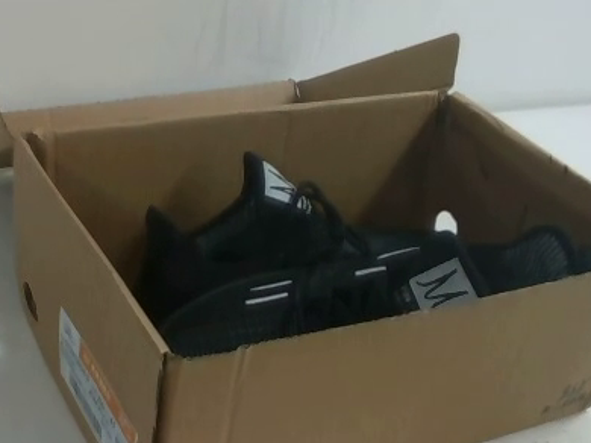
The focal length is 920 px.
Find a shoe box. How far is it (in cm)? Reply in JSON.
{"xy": [200, 440], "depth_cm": 41.7}
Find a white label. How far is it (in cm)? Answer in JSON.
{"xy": [97, 401], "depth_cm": 47.5}
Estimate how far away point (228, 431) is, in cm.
42.1
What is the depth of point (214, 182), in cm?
59.7
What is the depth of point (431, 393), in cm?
46.7
